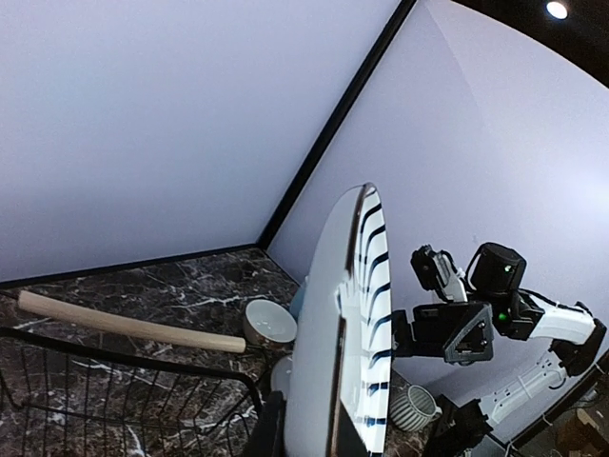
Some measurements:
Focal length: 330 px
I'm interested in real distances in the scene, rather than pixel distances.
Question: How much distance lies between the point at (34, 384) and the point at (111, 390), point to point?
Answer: 11.7 cm.

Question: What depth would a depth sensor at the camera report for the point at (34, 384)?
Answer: 31.1 cm.

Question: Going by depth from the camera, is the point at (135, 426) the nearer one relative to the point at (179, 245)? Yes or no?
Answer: Yes.

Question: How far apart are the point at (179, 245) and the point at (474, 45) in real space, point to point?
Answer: 92.8 cm.

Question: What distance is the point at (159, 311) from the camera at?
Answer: 57.0 cm.

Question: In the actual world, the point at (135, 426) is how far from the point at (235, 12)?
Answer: 66.5 cm.

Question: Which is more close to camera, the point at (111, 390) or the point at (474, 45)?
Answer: The point at (111, 390).

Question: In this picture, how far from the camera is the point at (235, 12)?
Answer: 46.9 cm.

